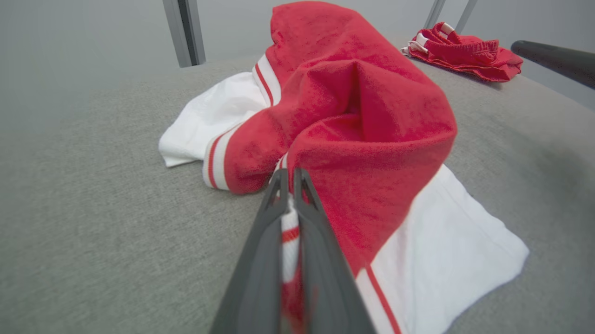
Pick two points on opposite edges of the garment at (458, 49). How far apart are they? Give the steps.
True size: about 17.4 cm
Endpoints: (416, 35), (520, 70)
Size in the image = sqrt((520 - 416)^2 + (70 - 35)^2) = 110 px
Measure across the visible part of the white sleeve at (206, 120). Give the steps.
True size: about 10.0 cm
Endpoints: (163, 157), (254, 81)
Size in the image = sqrt((254 - 163)^2 + (157 - 81)^2) = 119 px
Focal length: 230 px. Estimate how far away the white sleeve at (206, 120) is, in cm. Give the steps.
Distance = focal length * true size / size in the image = 230 * 10.0 / 119 = 19.3 cm
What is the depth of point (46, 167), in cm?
15.5
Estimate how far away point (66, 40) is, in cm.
40.2
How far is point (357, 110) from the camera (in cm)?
12.3
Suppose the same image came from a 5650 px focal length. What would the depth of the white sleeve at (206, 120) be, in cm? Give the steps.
Distance = focal length * true size / size in the image = 5650 * 10.0 / 119 = 474.8 cm
